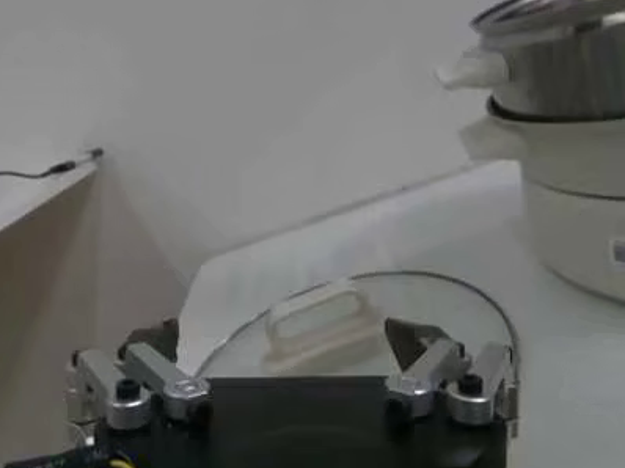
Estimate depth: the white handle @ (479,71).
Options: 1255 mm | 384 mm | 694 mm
384 mm
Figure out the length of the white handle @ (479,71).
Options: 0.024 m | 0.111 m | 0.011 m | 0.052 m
0.052 m
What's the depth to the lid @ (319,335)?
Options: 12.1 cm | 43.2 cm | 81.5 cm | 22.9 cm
43.2 cm
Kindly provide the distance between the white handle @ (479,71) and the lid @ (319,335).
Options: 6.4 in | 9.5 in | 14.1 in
9.5 in
